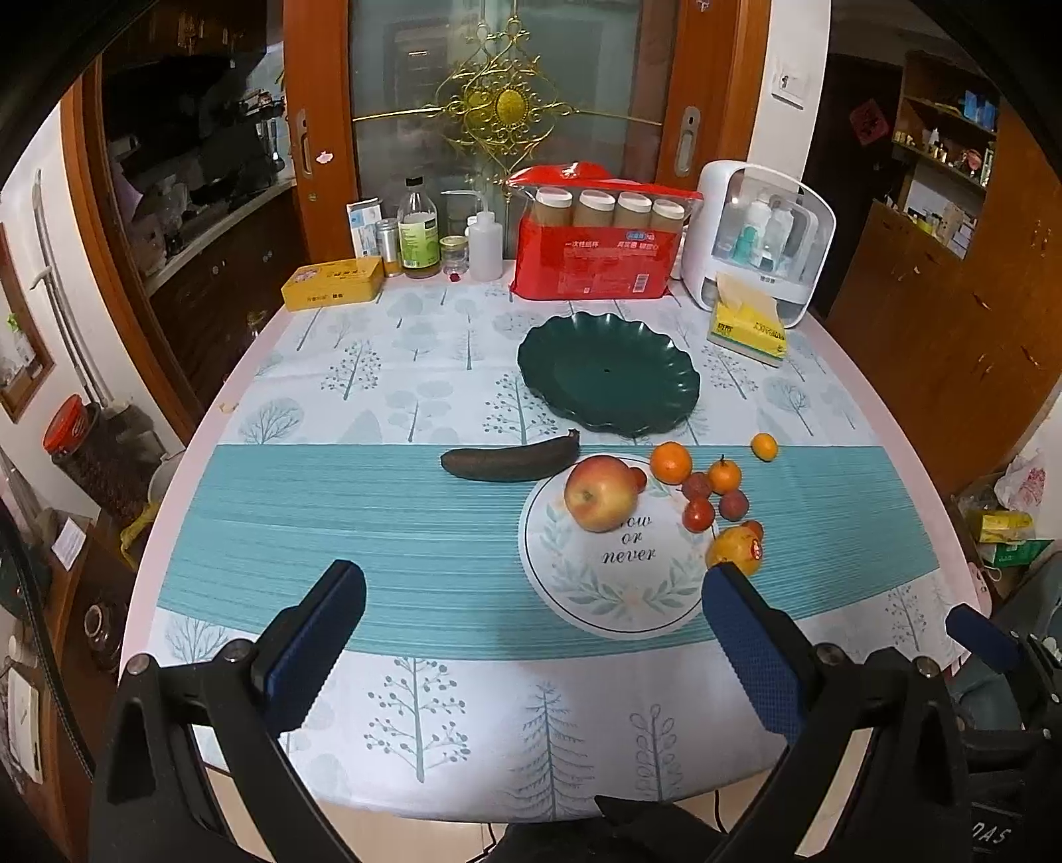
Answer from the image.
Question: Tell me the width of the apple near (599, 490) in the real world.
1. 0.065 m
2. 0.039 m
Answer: 1

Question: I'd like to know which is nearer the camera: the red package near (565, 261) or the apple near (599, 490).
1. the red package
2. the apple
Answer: 2

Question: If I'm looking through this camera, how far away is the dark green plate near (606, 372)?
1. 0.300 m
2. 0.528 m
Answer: 2

